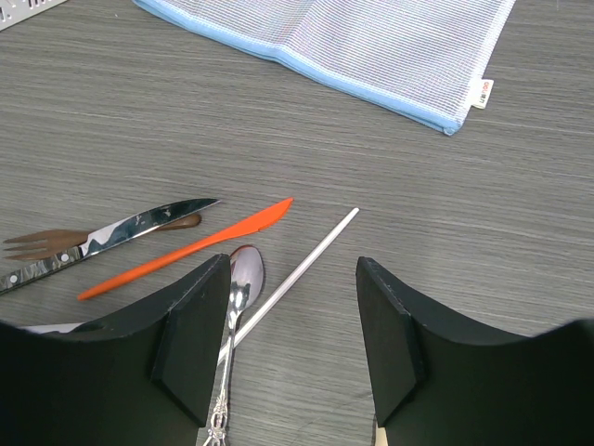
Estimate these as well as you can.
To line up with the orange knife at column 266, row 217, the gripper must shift left.
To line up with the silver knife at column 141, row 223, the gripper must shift left.
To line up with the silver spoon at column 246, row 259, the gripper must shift left.
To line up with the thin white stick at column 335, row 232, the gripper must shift right.
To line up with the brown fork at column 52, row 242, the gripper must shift left.
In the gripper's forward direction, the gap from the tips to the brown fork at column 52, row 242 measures 0.10 m.
